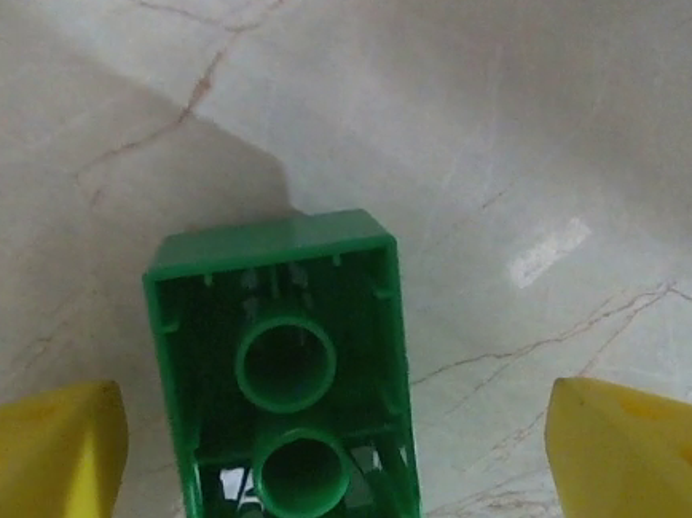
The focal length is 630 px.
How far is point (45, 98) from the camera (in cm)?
9.3
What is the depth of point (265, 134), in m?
0.10
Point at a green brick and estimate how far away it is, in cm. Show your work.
Pixel: (278, 317)
Edge pixels: (166, 403), (407, 381)
Span in pixels = sqrt((407 - 166)^2 + (403 - 381)^2) = 242 px
Actual span ≈ 3.1 cm
Distance from the camera = focal length * actual span / span in pixels = 630 * 3.1 / 242 = 8.1 cm
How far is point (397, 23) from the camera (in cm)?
9.9
